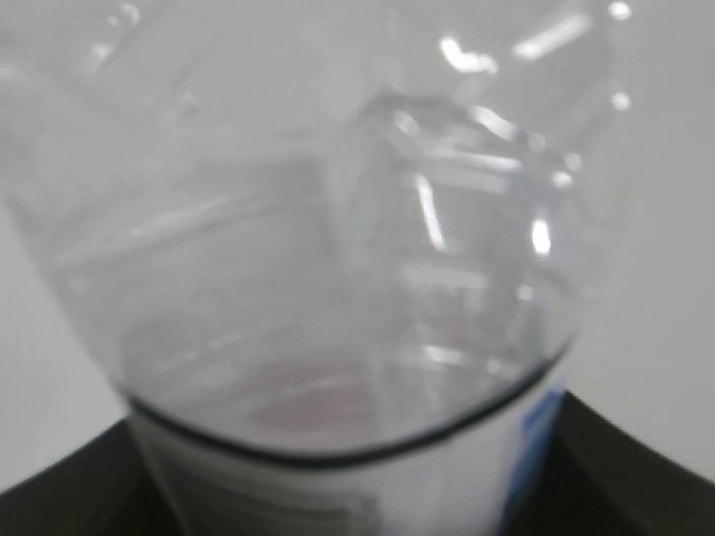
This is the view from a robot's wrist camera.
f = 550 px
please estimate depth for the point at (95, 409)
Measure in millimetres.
It's roughly 238 millimetres from the lens.
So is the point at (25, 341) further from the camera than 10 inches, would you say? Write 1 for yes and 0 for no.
0
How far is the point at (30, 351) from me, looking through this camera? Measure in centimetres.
Roughly 20.5 centimetres from the viewpoint.
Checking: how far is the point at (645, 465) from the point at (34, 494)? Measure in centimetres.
7.8 centimetres
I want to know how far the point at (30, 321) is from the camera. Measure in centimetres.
Looks like 20.6 centimetres.
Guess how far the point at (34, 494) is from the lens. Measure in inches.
2.6 inches, roughly.
